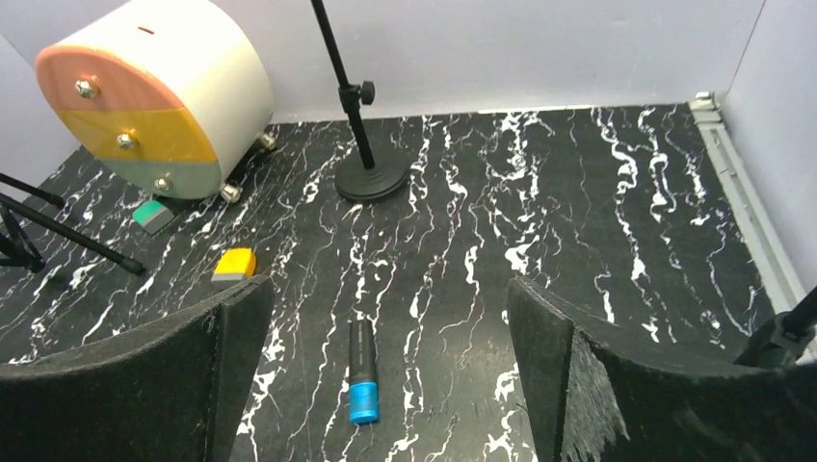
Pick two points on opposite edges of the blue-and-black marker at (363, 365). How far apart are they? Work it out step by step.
Real span ≈ 10.6 cm
Endpoints: (363, 319), (363, 423)
Apparent span = 423 - 319 = 104 px
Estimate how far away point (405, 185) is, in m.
0.592
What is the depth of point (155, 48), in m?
0.482
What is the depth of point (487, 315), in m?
0.439
